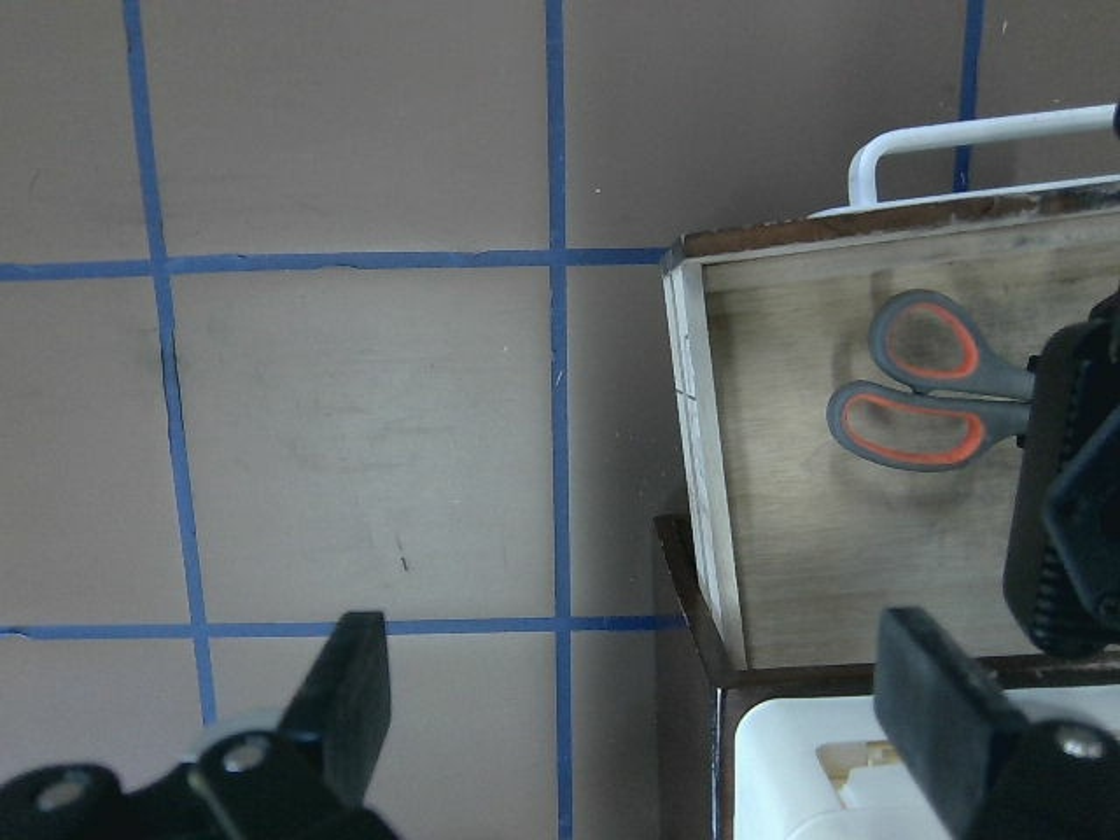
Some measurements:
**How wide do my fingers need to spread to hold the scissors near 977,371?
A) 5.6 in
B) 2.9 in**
B

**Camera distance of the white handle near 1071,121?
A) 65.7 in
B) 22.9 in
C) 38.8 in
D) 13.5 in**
D

